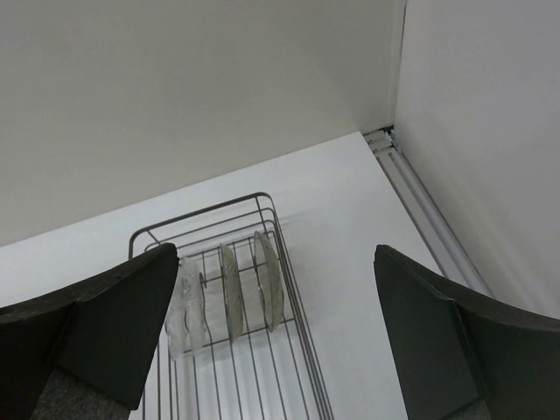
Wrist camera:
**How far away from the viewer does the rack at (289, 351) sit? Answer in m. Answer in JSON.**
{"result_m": 0.525}

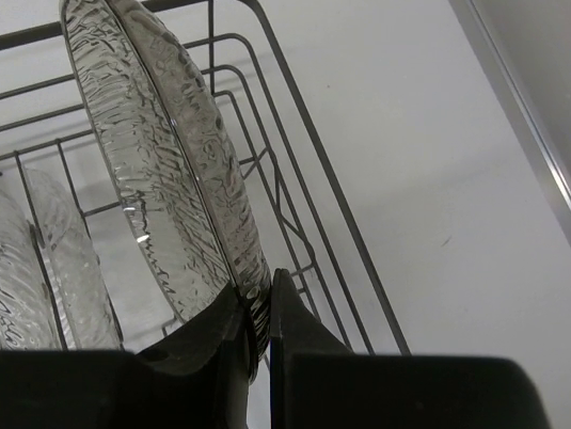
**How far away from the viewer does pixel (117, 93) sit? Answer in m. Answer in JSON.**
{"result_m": 0.163}

